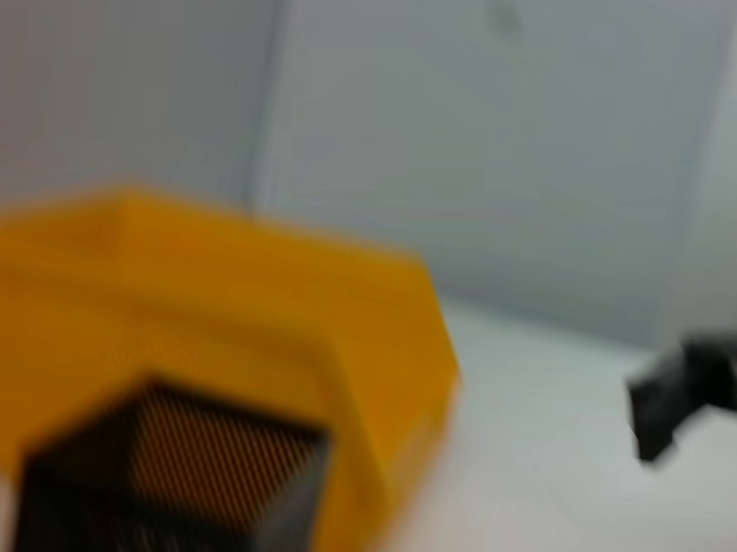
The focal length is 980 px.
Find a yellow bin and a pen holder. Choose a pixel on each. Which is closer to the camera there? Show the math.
Yellow bin: at (201, 325), depth ≈ 40.5 cm
Pen holder: at (168, 502), depth ≈ 26.7 cm
Comparison: 26.7 < 40.5
Closer: pen holder
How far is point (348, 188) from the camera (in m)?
0.92
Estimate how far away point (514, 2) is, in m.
0.86
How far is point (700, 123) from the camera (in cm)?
86.3
